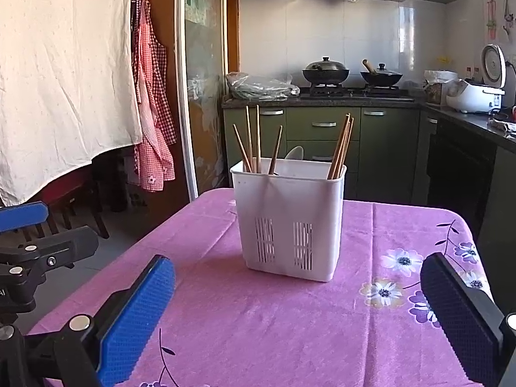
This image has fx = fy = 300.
Is the white slotted utensil holder at 289,218 located up or down from the red checked apron, as seen in the picture? -> down
Can you confirm whether the white slotted utensil holder at 289,218 is wider than 20cm? -> no
Tell me: right or left, which way does the red checked apron have to move to be centred across the width of the photo? -> right
Is the white slotted utensil holder at 289,218 a place that the white cloth at 60,48 reaches by moving closer to the camera or farther from the camera? -> closer
